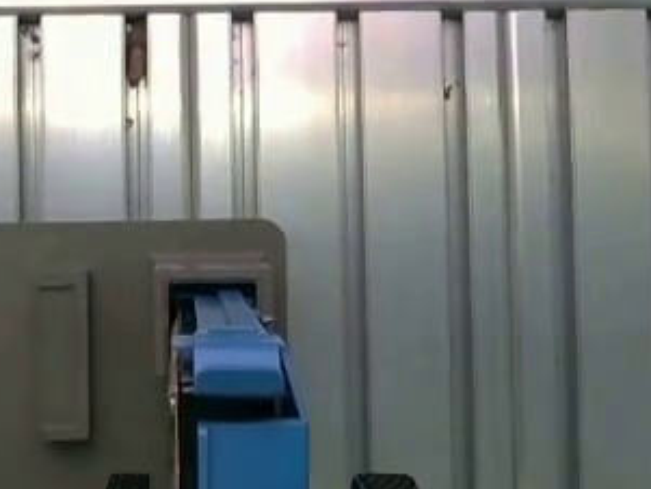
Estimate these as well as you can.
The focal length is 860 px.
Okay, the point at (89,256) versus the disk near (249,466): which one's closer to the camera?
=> The disk near (249,466)
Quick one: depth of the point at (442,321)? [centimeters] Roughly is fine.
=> 33cm
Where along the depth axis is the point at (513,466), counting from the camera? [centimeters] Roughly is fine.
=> 34cm
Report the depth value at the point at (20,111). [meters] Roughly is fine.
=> 0.31m
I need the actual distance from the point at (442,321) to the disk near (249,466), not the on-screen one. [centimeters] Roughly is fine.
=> 18cm
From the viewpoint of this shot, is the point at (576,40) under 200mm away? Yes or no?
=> No
